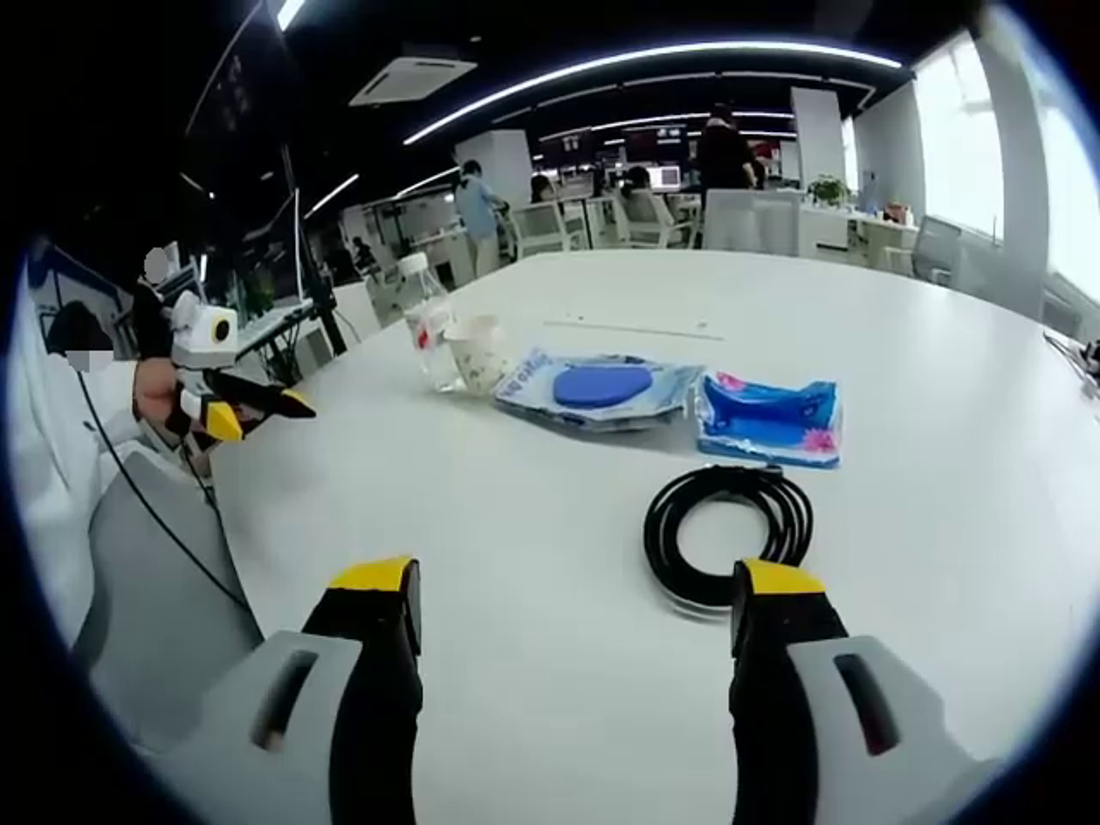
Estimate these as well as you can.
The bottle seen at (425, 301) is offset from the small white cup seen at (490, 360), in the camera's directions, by 8.0 cm left, 7.0 cm up and 0.6 cm back.
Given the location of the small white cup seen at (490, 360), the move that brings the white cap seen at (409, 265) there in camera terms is 9.8 cm right, 11.2 cm down and 2.3 cm forward.
